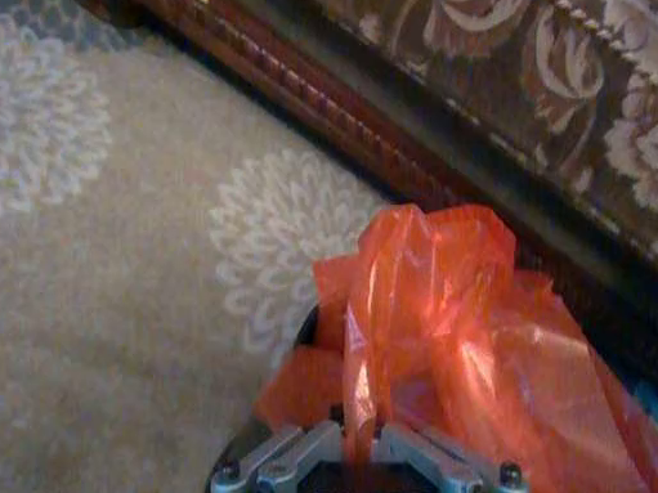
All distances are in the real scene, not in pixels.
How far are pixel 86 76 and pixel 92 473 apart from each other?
51.4 cm

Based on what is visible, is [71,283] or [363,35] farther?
[363,35]

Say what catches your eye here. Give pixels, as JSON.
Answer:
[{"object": "garbage bag", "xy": [459, 335]}]

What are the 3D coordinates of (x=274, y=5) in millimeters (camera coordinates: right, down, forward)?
(-92, -310, 737)

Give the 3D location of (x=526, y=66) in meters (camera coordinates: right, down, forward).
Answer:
(0.295, -0.201, 0.630)

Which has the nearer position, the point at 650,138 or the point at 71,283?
the point at 71,283

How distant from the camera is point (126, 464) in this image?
0.467m

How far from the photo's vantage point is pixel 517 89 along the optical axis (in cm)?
64.3

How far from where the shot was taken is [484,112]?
663 mm

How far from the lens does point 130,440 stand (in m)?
0.480

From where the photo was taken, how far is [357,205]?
90.3 cm

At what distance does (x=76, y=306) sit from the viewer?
529 millimetres

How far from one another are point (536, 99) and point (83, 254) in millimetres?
678

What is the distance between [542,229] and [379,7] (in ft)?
1.628

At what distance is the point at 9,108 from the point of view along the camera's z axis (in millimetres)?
625

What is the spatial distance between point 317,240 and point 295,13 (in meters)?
0.299

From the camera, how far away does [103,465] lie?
45.5cm

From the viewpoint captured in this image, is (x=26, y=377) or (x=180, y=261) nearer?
(x=26, y=377)
